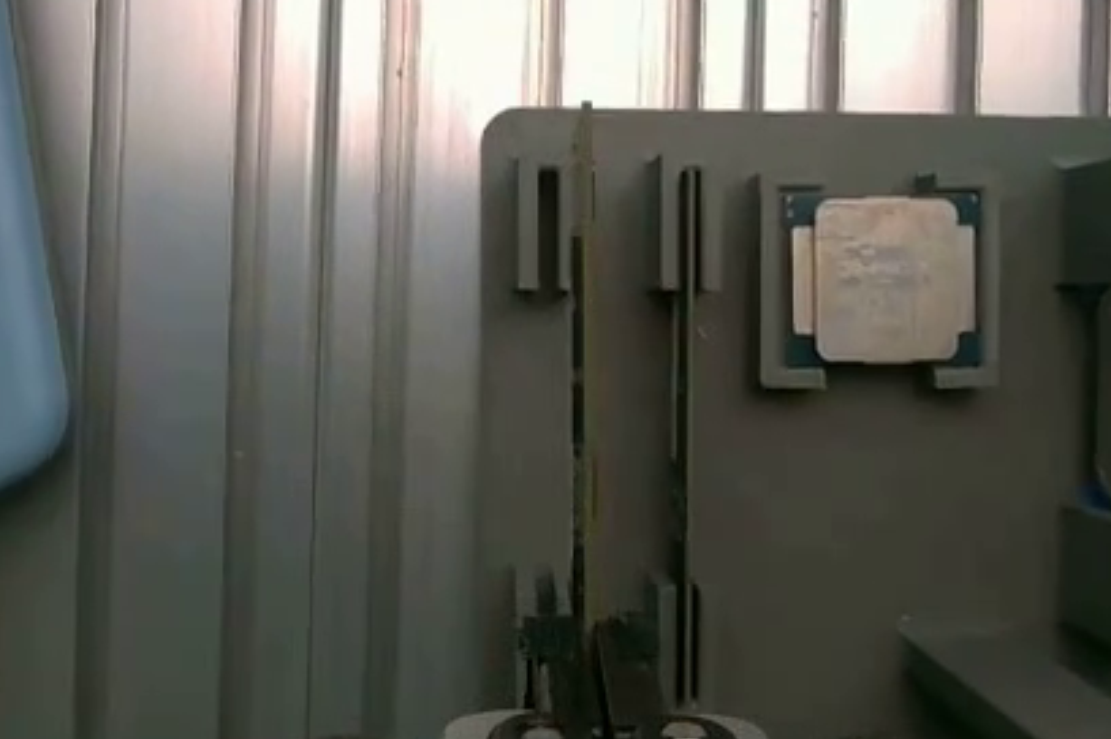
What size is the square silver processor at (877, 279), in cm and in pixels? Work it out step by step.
Physical span ≈ 4.8 cm
Edge pixels: (794, 279), (973, 279)
Span in the image = 973 - 794 = 179 px
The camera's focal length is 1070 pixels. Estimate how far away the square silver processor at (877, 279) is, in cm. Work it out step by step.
Distance from the camera = focal length * physical span / span in the image = 1070 * 4.8 / 179 = 28.7 cm
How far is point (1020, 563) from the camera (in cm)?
29.5
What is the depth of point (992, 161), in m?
0.30
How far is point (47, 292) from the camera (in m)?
0.26
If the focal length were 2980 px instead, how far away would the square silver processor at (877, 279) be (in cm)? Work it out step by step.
Distance from the camera = focal length * physical span / span in the image = 2980 * 4.8 / 179 = 79.9 cm
